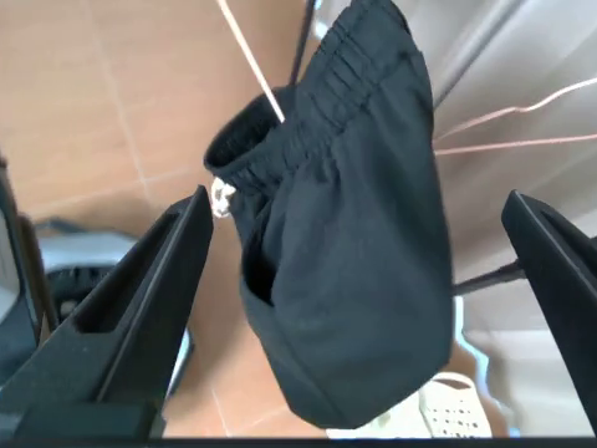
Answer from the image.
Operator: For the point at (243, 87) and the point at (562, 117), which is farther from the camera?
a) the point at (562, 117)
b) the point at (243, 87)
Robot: b) the point at (243, 87)
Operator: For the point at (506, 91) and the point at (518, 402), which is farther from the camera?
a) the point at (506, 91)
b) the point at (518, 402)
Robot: b) the point at (518, 402)
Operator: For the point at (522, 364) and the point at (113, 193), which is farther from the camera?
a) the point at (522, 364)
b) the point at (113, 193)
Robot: b) the point at (113, 193)
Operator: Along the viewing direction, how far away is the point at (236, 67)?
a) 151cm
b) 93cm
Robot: a) 151cm
